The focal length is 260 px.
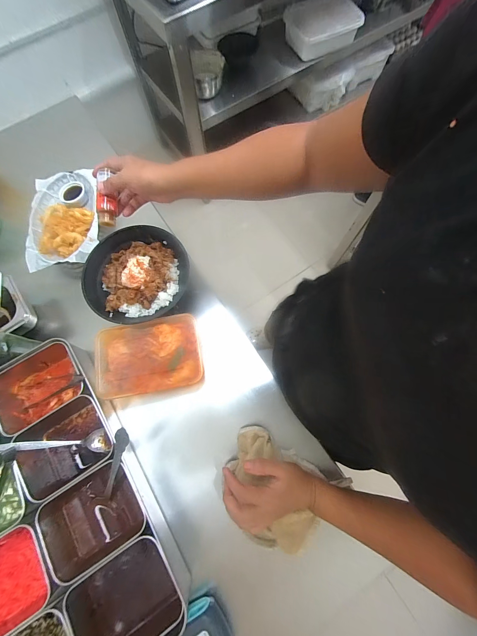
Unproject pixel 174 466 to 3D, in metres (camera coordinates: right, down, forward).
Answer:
(-0.119, 0.274, 0.475)

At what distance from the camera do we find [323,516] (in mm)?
356

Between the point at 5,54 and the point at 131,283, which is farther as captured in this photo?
the point at 5,54

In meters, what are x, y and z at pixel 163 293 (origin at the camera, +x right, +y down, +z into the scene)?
(-0.132, -0.043, 0.451)

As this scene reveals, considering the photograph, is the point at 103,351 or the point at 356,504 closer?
the point at 356,504

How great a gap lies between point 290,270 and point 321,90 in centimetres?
95.3

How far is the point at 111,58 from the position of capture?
1190 mm

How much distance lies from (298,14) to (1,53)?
4.063 feet

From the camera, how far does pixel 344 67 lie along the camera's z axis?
1254mm

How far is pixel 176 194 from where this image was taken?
371 mm

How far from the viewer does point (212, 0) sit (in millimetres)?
787

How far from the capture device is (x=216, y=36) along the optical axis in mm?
1132

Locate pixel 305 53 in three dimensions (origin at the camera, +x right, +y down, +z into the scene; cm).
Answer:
(29.3, -115.1, 112.0)

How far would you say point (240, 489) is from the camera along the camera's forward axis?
33.3cm

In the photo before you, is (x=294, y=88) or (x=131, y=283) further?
(x=294, y=88)

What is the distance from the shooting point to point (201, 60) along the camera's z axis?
1064 mm

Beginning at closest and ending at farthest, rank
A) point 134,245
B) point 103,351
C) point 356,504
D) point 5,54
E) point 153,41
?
1. point 356,504
2. point 103,351
3. point 134,245
4. point 5,54
5. point 153,41

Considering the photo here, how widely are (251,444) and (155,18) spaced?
3.956ft

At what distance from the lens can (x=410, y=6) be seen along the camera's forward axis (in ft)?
3.864

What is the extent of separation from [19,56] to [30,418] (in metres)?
1.543

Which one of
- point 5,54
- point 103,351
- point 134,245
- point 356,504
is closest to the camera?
point 356,504

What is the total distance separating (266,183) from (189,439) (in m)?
0.499

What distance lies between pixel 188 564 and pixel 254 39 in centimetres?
172.4
